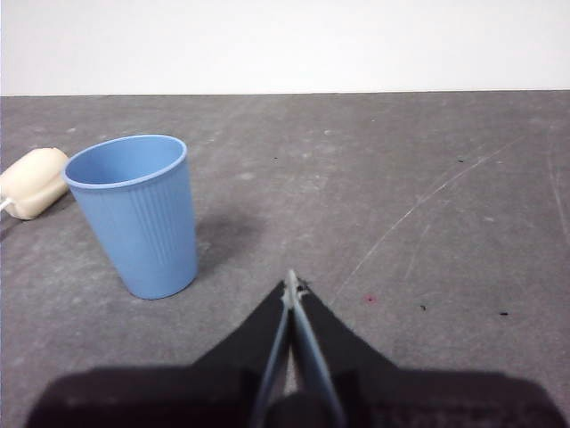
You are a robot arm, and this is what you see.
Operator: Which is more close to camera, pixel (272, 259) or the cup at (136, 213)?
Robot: the cup at (136, 213)
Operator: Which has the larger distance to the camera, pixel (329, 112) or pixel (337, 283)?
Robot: pixel (329, 112)
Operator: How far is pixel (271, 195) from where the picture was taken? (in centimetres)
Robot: 43.5 cm
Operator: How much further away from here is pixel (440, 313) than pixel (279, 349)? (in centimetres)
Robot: 17.9 cm
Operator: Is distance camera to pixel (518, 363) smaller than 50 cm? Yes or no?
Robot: yes
